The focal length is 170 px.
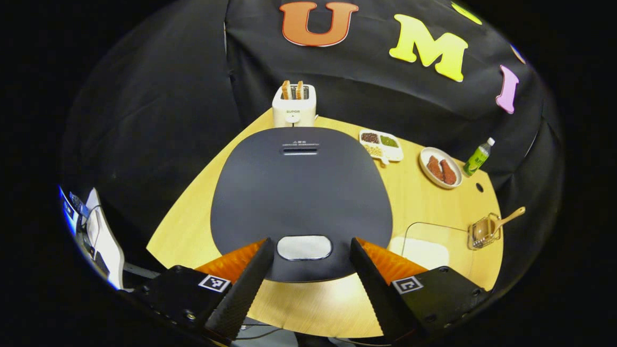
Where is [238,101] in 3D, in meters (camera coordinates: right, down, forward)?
(-0.368, -0.418, 0.746)

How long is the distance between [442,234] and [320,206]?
35.4cm

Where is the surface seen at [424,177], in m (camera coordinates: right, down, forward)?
(0.344, 0.013, 0.419)

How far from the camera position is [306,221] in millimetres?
163

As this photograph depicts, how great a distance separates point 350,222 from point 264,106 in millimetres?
771

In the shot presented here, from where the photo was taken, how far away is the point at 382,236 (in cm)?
15.1

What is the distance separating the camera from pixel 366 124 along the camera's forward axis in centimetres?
65.9

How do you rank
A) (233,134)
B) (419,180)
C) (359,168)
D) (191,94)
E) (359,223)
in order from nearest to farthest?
(359,223) < (359,168) < (419,180) < (191,94) < (233,134)

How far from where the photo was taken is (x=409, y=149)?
50.6 cm

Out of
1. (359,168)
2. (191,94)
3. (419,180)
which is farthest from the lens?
(191,94)

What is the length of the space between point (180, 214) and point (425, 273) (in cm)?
45.2

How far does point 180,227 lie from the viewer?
0.288 m

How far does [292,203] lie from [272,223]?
3.2cm

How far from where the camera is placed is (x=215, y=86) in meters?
0.597

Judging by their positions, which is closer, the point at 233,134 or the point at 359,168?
the point at 359,168

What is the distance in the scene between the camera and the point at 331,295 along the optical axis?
0.726 ft

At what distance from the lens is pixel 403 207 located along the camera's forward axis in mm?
349

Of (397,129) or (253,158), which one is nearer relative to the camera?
(253,158)

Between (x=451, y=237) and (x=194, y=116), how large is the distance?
1.046 metres

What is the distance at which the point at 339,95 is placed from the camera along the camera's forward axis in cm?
60.2

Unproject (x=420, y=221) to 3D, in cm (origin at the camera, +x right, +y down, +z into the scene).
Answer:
(26.0, 13.0, 31.9)

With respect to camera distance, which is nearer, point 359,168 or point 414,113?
point 359,168

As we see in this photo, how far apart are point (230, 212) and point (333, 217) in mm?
110
